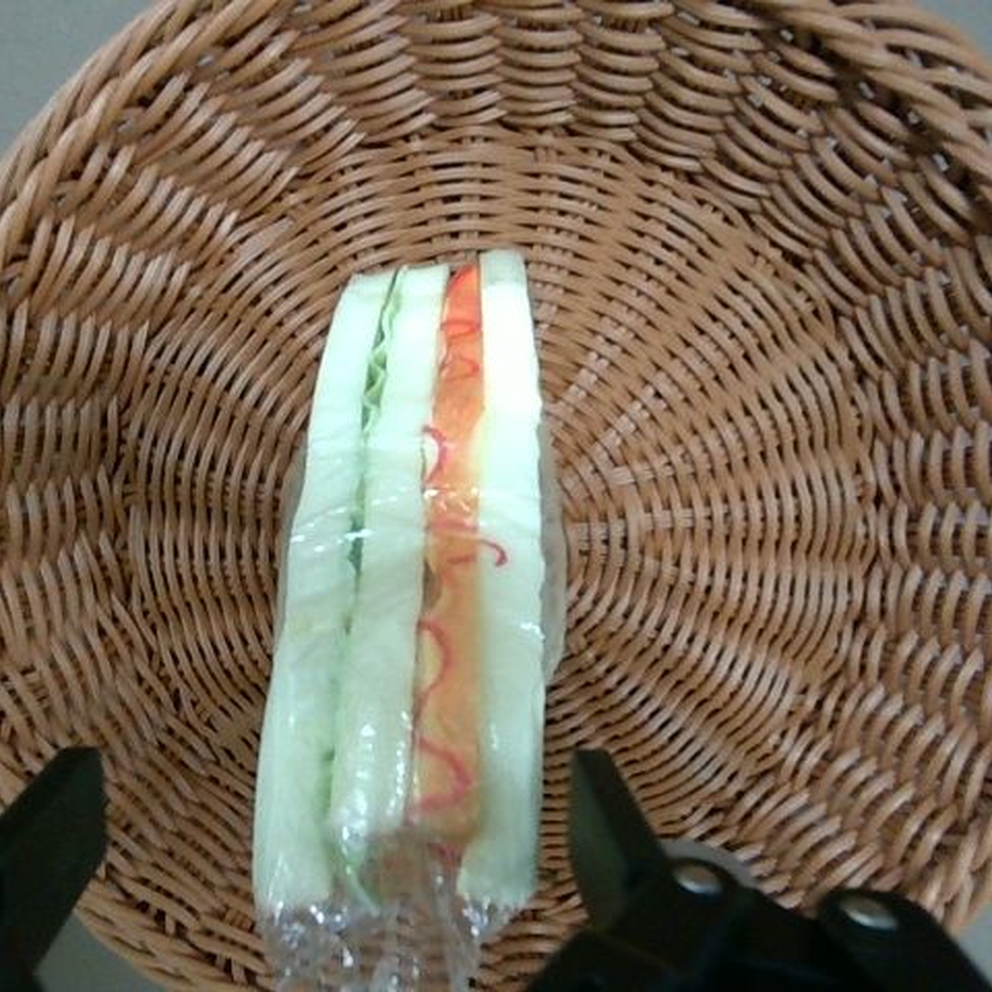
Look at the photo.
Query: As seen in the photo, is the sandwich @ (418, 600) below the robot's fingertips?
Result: no
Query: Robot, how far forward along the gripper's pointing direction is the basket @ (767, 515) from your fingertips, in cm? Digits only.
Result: 6.1
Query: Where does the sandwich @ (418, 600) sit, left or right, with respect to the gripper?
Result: right
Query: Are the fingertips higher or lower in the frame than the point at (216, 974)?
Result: higher
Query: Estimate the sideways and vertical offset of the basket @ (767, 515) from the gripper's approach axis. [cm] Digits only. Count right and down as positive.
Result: [11.2, -4.0]
